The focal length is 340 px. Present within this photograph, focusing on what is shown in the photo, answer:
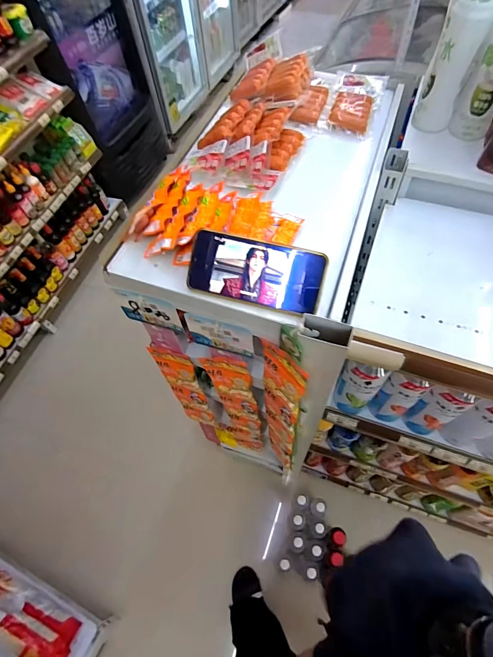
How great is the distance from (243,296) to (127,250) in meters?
0.176

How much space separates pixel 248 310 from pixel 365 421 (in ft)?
1.245

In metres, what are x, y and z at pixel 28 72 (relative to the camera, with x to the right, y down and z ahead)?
(-0.995, -1.171, 1.685)

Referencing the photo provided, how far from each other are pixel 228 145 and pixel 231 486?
4.230 ft

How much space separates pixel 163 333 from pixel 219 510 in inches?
43.41

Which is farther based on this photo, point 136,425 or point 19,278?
point 136,425

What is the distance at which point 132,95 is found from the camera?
2.198 meters

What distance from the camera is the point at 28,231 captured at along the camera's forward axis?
5.412 feet

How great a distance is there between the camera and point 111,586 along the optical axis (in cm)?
126.0

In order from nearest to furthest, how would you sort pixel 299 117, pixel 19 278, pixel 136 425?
pixel 299 117 < pixel 19 278 < pixel 136 425

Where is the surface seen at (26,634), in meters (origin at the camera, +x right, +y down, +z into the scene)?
(-0.627, 0.879, 0.961)

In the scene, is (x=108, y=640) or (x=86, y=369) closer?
(x=108, y=640)

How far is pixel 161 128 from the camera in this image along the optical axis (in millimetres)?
2475

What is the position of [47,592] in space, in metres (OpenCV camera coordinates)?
(-0.662, 0.882, 1.124)

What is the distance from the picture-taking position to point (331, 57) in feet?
5.759

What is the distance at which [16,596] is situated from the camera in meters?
1.064

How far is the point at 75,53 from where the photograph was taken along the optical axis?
199.1 cm

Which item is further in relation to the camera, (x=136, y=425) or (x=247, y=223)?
(x=136, y=425)

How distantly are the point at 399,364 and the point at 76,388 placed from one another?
2.034 m

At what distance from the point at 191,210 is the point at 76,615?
1.311 m

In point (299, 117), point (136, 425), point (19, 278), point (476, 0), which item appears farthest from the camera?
point (136, 425)

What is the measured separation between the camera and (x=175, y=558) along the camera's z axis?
130.7cm

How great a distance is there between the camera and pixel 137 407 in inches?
91.02
